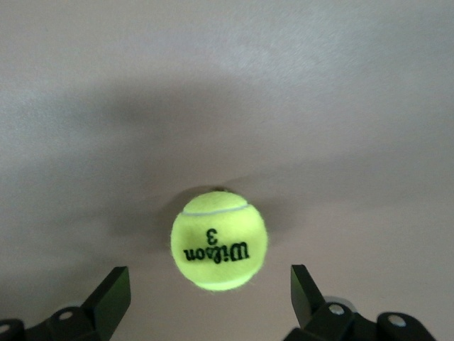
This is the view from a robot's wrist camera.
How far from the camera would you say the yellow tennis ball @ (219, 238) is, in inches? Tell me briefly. The distance from the camera to the yellow tennis ball @ (219, 238) is 6.7 inches.
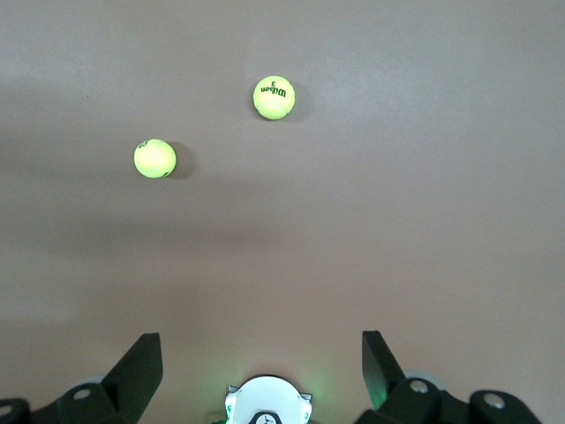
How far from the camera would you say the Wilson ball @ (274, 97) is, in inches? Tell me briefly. The distance from the camera to the Wilson ball @ (274, 97) is 21.2 inches.
